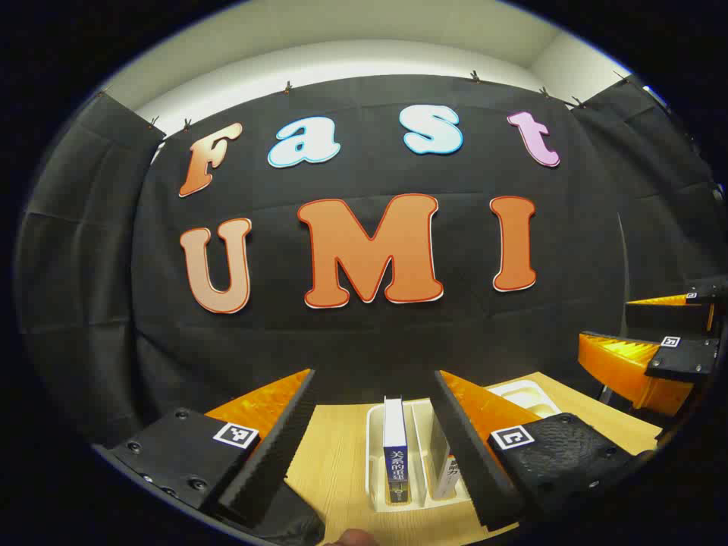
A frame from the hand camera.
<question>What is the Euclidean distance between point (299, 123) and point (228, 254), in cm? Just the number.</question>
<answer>52.9</answer>
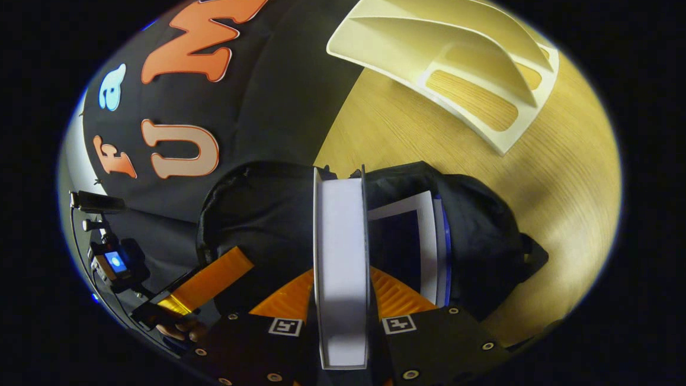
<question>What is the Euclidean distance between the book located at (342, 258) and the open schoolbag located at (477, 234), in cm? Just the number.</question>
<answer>14.8</answer>
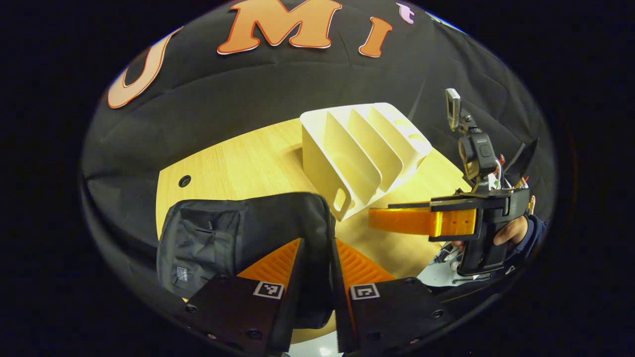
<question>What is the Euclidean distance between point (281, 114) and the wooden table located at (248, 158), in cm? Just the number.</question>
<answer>26.0</answer>
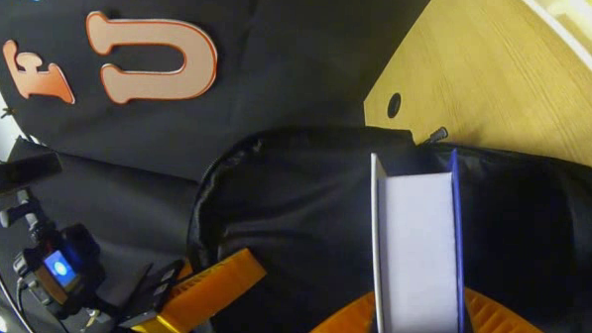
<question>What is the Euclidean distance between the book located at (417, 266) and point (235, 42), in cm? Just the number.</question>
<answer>60.2</answer>
